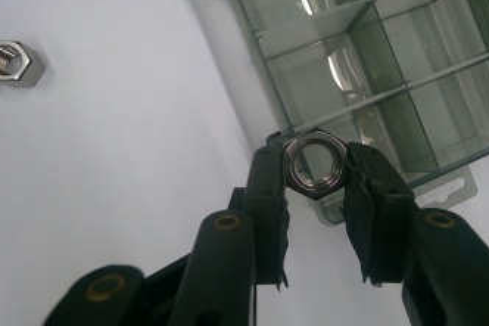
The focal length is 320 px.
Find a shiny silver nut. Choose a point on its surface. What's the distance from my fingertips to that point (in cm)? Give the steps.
Where the fingertips would meet: at (313, 167), depth ≈ 11.2 cm
Shiny silver nut: at (12, 64), depth ≈ 16.9 cm
Ahead = object depth − fingertip depth = 16.9 − 11.2 = 5.7 cm
Right of the fingertips ≈ -15.5 cm
Down from the fingertips ≈ -5.1 cm
Distance = √(ahead² + right² + down²) = √(5.7² + (-15.5)² + (-5.1)²) = 17.3 cm
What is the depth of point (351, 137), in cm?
19.8
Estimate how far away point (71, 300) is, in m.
0.05
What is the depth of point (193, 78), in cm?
18.5
